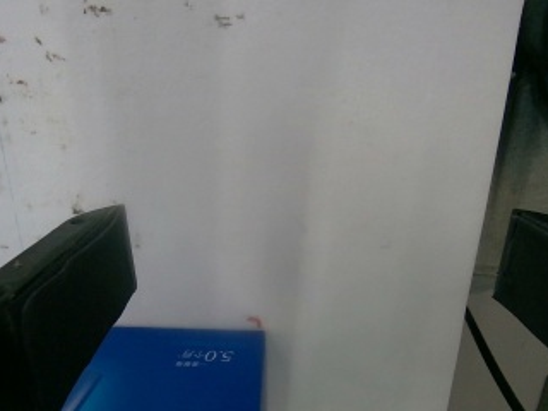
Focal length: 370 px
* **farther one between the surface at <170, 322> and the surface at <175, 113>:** surface at <170, 322>
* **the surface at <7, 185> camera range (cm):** 22.9
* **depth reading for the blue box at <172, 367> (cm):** 21.7
